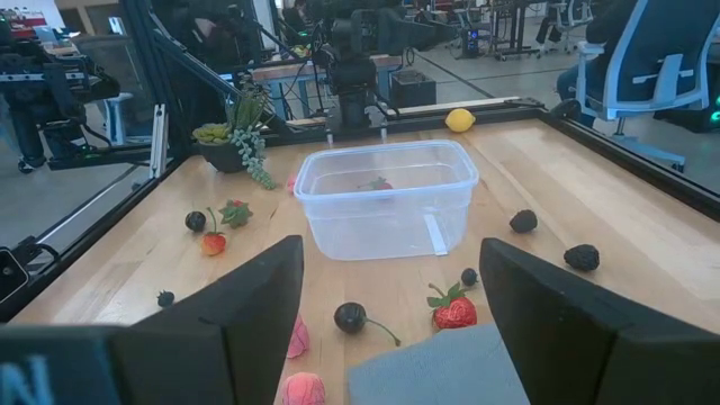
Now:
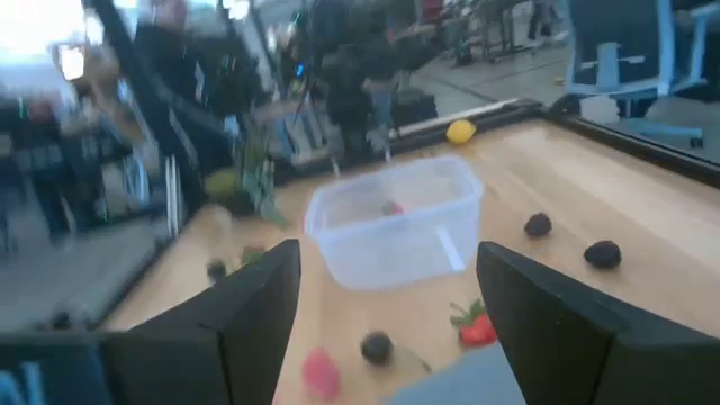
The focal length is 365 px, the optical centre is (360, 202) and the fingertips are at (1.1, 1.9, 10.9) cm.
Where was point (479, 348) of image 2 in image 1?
[451, 329]
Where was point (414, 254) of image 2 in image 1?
[397, 232]
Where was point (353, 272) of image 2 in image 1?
[335, 242]
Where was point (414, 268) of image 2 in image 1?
[396, 245]
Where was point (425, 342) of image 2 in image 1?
[399, 317]
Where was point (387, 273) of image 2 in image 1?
[369, 247]
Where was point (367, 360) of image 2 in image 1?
[339, 328]
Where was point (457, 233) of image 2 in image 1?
[444, 217]
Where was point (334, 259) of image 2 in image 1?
[318, 226]
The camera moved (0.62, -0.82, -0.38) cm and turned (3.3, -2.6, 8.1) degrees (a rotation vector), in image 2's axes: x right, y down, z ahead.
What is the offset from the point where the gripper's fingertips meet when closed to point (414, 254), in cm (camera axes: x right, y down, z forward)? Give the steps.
In image 1: (397, 232)
Lens distortion: small
With the camera's turn undone = (397, 232) rotated by (-3.3, 2.6, -8.1) degrees = (419, 247)
Parallax in y = 247 - 254 = -7 px, too small to triangulate
Depth ~ 34.6 cm
Right of the camera = (x - centre x) * depth / focal length = (414 - 360) * 34.6 / 365 = 5.1 cm
Down from the camera = (y - centre y) * depth / focal length = (254 - 202) * 34.6 / 365 = 4.9 cm
Offset = (right, down, depth) - fingertips = (5.1, 4.9, 34.6) - (1.1, 1.9, 10.9) = (4.0, 3.0, 23.7) cm
Between the fingers? no
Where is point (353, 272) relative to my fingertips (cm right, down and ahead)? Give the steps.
In image 1: (335, 242)
Lens distortion: small
With the camera's turn undone = (335, 242) rotated by (-3.3, 2.6, -8.1) degrees = (359, 265)
Parallax in y = 265 - 272 = -7 px, too small to triangulate
Depth ~ 35.8 cm
Right of the camera = (x - centre x) * depth / focal length = (353 - 360) * 35.8 / 365 = -0.7 cm
Down from the camera = (y - centre y) * depth / focal length = (272 - 202) * 35.8 / 365 = 6.9 cm
Offset = (right, down, depth) - fingertips = (-0.7, 6.9, 35.8) - (1.1, 1.9, 10.9) = (-1.8, 5.0, 24.9) cm
Between the fingers? no
